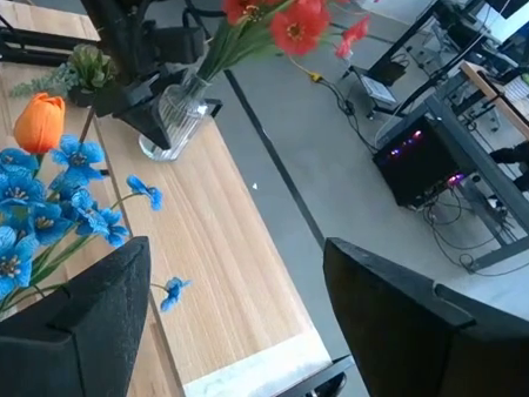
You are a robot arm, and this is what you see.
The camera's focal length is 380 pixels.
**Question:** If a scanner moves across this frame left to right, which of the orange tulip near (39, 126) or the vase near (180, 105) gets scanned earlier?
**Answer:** the orange tulip

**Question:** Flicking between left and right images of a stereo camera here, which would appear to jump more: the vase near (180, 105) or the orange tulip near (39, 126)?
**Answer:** the orange tulip

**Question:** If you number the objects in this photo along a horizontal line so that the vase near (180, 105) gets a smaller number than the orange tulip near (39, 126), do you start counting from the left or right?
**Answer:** right

